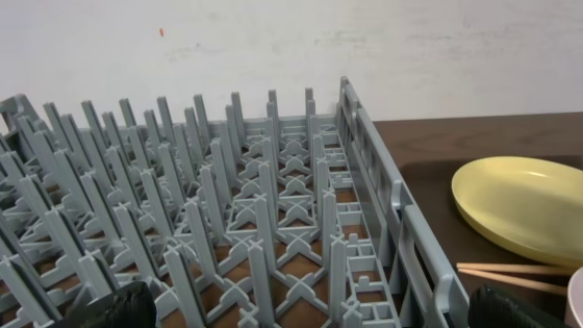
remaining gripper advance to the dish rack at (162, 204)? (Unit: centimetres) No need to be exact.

21 centimetres or so.

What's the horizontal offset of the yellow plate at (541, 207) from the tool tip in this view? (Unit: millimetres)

It's 262 millimetres right.

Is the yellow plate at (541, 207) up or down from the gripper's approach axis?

Move down.

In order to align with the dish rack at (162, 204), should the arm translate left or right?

My answer: left.

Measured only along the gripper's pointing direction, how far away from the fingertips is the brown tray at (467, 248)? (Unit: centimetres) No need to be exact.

20 centimetres forward.

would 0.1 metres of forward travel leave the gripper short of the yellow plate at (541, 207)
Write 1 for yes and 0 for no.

1

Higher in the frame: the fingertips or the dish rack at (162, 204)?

In the frame, the dish rack at (162, 204) appears higher than the fingertips.

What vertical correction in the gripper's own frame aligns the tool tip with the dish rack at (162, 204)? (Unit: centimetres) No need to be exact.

It's 9 centimetres down in the gripper's frame.

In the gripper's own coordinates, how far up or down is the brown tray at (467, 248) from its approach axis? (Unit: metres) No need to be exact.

Go 0.13 metres down.

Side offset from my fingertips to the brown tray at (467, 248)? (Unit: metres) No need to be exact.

0.16 metres right, roughly.

